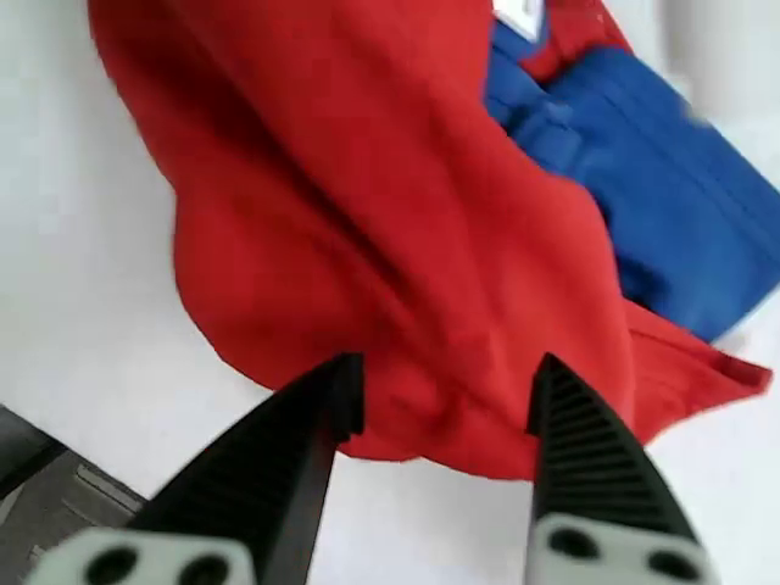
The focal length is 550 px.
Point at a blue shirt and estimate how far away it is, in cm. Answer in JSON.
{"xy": [658, 207], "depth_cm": 19.4}
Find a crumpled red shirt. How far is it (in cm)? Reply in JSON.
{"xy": [366, 218], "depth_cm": 18.5}
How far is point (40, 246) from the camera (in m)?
0.233
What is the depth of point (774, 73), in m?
0.195
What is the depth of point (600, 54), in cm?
19.0
